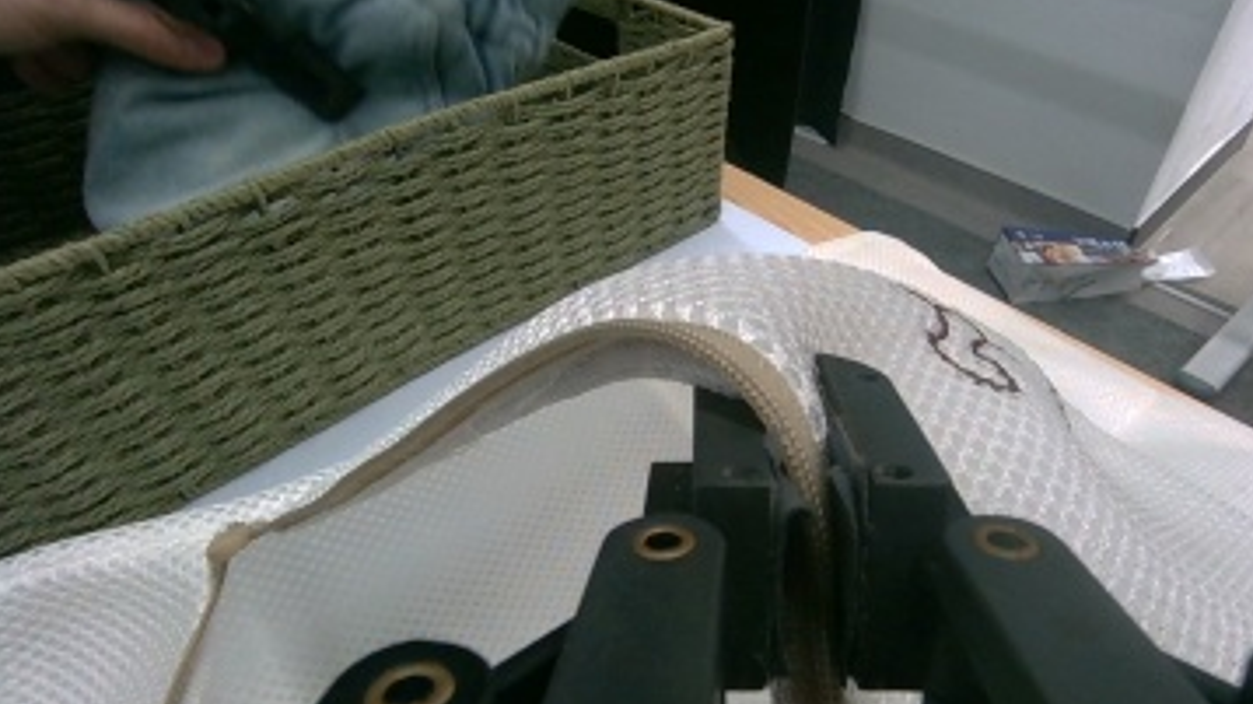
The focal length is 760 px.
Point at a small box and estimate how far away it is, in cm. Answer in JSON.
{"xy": [1048, 264], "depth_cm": 144.0}
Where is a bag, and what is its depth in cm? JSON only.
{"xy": [176, 628], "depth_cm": 22.3}
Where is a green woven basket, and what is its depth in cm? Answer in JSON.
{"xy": [194, 334], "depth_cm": 28.0}
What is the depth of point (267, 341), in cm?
30.2
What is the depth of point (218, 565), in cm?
22.6
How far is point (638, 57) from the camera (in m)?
0.364
